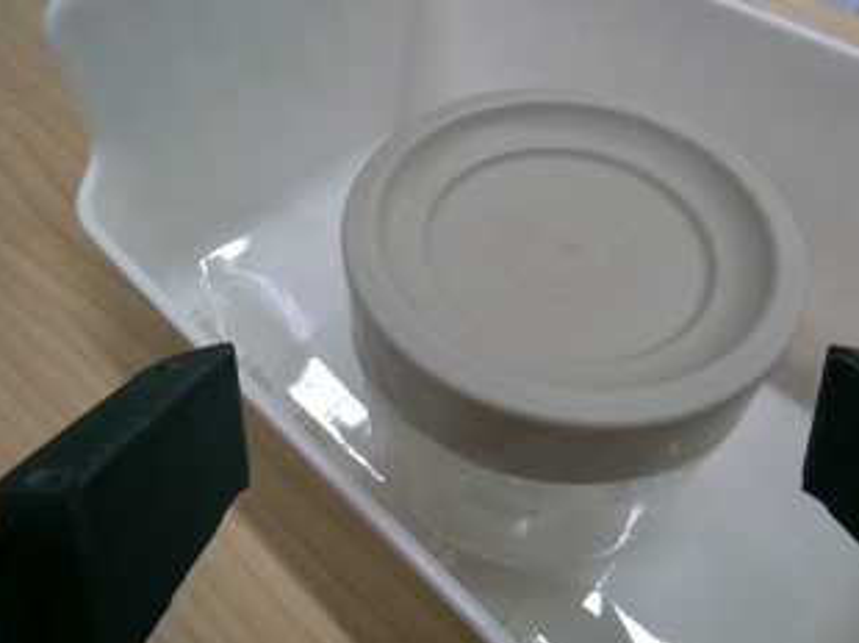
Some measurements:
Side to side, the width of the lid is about 7.5 centimetres.
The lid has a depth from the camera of 10.6 centimetres.
